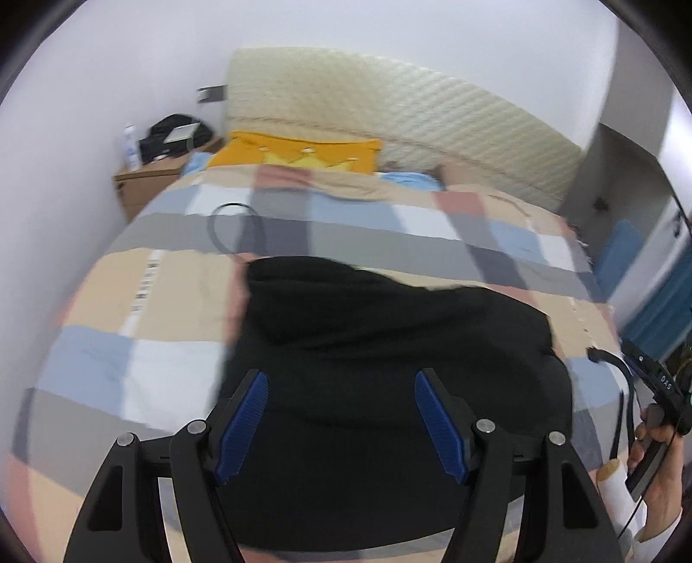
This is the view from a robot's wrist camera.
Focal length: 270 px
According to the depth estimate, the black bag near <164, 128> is 890 millimeters from the camera.
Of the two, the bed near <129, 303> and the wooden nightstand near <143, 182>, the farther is the wooden nightstand.
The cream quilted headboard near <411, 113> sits 880 millimeters from the camera.
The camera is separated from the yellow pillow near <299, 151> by 850 millimeters.
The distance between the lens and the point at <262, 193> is 722 millimeters.
